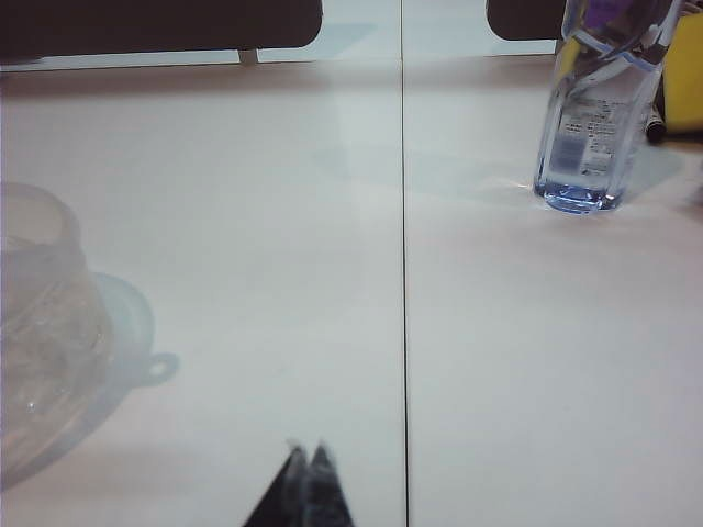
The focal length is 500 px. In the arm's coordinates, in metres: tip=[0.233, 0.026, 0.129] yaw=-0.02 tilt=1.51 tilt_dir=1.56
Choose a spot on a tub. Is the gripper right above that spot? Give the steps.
Tub: at (45, 329)
Going straight down, the gripper lands: below the picture
Gap right in the picture: about -0.136 m
Gap up in the picture: about 0.106 m
Picture right, in the arm's axes = (cos(yaw), sin(yaw)) = (cos(-0.02), sin(-0.02)) = (1.000, -0.020)
Picture up, in the arm's axes = (-sin(yaw), cos(yaw)) = (0.020, 1.000)
Move = gap right * picture right + gap up * picture up = -0.136 * (1.000, -0.020) + 0.106 * (0.020, 1.000) = (-0.134, 0.109) m
Goal = tip + move = (0.233, 0.026) + (-0.134, 0.109) = (0.099, 0.135) m
Distance to move = sqrt((-0.134)^2 + 0.109^2) = 0.173 m
Lined up (within 0.02 m)? 0.173 >= 0.02, so no
